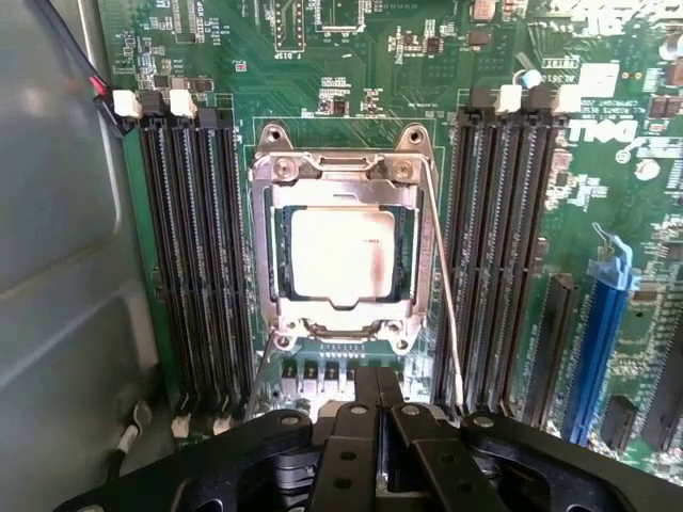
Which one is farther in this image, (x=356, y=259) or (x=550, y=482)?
(x=356, y=259)

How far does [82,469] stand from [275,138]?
0.15 metres

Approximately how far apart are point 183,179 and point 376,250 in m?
0.09

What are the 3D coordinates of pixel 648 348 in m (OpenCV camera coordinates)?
(0.146, 0.042, 0.197)

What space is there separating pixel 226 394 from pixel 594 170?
0.20 meters

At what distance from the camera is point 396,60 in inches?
6.18

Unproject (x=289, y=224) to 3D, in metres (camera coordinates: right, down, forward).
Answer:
(-0.021, -0.015, 0.176)

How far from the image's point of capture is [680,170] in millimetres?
167

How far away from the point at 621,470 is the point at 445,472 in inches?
1.36

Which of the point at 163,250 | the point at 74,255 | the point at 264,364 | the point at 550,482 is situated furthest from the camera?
the point at 264,364

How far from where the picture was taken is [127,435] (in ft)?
0.62

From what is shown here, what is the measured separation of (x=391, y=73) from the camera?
15.9cm

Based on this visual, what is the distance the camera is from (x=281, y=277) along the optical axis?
0.609ft

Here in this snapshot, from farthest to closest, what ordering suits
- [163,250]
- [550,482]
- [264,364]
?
[264,364] → [163,250] → [550,482]

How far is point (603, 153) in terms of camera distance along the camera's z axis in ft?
0.54

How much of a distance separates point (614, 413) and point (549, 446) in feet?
0.50

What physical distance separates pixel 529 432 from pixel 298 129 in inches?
5.19

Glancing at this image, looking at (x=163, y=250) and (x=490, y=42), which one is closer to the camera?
(x=490, y=42)

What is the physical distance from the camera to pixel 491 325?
0.19 m

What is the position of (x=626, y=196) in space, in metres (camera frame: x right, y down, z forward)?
(0.118, -0.027, 0.172)

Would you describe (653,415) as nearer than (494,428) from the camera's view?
No

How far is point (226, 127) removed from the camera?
0.16 m

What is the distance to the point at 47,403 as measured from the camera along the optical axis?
0.463ft
